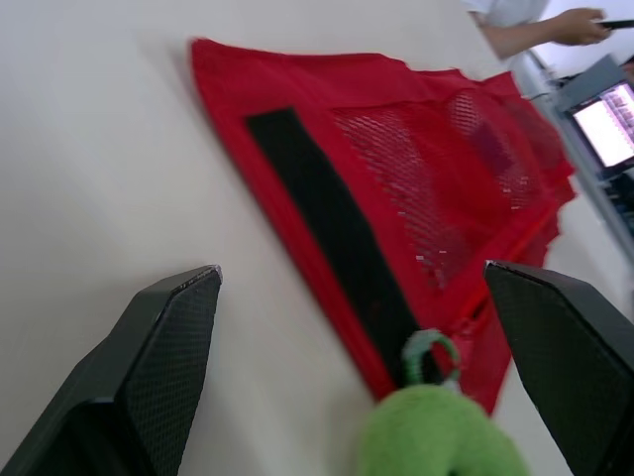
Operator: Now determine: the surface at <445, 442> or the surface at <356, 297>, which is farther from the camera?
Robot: surface at <356, 297>
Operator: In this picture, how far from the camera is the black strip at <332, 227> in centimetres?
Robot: 12.0
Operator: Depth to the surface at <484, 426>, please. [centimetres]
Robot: 10.2
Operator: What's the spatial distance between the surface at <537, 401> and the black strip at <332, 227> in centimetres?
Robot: 6.9
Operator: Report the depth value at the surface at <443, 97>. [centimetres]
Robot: 23.8
